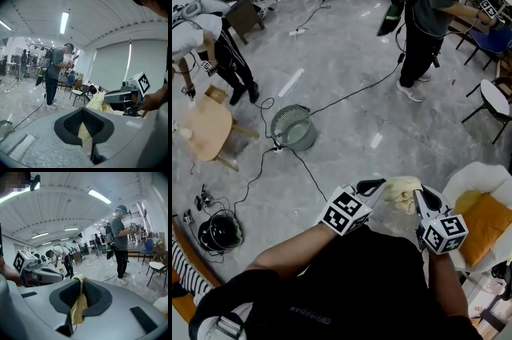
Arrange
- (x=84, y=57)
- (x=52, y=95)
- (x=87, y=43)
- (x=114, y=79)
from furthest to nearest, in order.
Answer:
(x=84, y=57)
(x=87, y=43)
(x=114, y=79)
(x=52, y=95)

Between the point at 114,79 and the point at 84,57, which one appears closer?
the point at 114,79

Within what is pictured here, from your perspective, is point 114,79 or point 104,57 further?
point 104,57

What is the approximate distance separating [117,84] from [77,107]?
144.1cm

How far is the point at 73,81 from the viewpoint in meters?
2.388

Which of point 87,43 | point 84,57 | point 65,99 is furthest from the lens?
point 84,57

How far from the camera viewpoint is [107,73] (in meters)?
1.701

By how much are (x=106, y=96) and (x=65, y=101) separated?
65.64 inches

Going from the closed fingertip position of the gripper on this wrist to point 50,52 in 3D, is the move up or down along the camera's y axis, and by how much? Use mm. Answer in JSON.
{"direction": "up", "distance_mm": 645}

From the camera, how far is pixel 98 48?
7.415ft

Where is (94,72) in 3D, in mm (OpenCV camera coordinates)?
(509, -558, 2373)

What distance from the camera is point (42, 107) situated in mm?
986

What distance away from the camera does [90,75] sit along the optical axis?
263.5cm

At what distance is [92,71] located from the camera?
2.526 metres

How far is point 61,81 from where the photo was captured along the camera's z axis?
7.606ft

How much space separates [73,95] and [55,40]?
339.4 centimetres

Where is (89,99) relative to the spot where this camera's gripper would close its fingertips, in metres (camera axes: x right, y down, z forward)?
(0.239, 0.607, 1.965)

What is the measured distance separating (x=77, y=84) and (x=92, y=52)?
6.452 ft

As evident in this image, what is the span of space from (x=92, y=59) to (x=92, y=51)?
19.00 inches

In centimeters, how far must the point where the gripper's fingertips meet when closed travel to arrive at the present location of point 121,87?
18.1

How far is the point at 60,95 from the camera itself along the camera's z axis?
180.9 centimetres

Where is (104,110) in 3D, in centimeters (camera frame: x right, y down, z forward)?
(6.9, 8.8, 15.0)

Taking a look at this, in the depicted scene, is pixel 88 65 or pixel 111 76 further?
pixel 88 65

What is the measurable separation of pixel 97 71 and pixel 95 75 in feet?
0.629

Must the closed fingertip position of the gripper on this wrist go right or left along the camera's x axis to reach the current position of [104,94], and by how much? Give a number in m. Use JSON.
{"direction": "right", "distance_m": 0.063}

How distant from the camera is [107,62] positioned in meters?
1.753

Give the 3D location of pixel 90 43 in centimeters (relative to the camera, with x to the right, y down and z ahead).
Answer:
(40.5, -241.5, 244.2)
